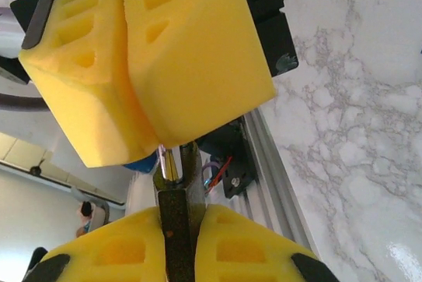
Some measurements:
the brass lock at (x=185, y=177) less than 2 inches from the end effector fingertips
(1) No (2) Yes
(2) Yes

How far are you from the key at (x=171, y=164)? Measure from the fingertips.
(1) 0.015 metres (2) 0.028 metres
(2) 0.028 metres

